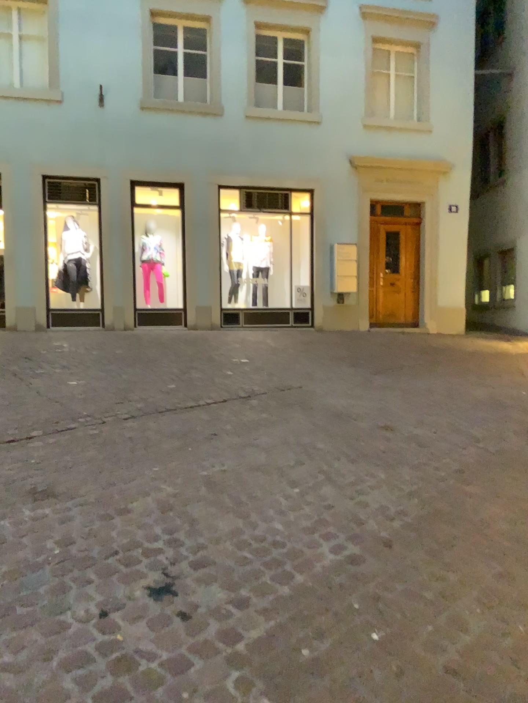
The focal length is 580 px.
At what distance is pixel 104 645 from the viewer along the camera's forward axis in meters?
1.86

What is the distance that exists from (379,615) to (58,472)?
199 centimetres

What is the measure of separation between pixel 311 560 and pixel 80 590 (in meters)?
0.92

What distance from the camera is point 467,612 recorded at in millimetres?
2066

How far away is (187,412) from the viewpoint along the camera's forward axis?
14.9 ft

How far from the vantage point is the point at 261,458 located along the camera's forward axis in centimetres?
358

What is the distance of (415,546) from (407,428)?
6.01 feet

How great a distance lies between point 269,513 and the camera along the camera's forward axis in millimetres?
2826

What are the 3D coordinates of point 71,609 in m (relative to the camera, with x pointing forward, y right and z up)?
(2.02, -0.67, -0.93)

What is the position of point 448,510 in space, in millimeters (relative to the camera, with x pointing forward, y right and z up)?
(2916, 932, -841)

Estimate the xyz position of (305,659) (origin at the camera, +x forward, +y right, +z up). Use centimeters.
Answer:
(181, 13, -99)

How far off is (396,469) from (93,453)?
1.85 meters

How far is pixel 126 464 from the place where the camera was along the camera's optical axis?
341 centimetres

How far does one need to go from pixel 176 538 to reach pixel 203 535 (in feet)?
0.40

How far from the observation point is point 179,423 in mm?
4238

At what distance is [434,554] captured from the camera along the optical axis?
2477 mm

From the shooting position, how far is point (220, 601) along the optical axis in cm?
211
